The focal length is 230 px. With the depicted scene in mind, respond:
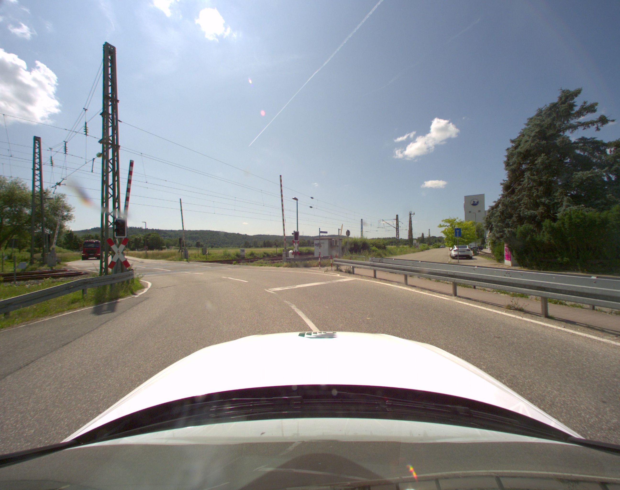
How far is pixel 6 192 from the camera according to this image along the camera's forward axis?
3161 centimetres

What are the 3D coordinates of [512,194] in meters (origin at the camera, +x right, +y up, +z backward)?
(13.96, 3.43, -16.31)

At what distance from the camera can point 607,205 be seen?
1122 centimetres

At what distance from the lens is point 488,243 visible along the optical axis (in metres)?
21.9

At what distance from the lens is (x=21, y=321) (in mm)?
5072

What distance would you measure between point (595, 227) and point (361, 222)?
220ft

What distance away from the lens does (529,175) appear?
13072 mm

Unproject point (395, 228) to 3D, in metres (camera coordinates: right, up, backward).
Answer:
(19.65, 3.71, -56.10)

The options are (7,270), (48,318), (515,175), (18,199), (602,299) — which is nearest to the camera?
(602,299)

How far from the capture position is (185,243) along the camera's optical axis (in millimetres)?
29372

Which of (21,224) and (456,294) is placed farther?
(21,224)

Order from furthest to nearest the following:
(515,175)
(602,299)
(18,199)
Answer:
1. (18,199)
2. (515,175)
3. (602,299)

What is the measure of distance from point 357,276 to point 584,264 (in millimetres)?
10422

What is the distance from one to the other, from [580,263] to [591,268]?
448 millimetres

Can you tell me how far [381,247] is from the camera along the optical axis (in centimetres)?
3495

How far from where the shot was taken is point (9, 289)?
8.03m

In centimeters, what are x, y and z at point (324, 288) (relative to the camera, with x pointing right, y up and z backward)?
(34, -155, -807)

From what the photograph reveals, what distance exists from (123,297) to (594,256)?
63.3ft

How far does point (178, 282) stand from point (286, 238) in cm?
998

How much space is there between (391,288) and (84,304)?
364 inches

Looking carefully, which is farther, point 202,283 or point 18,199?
point 18,199

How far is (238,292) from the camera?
798 centimetres
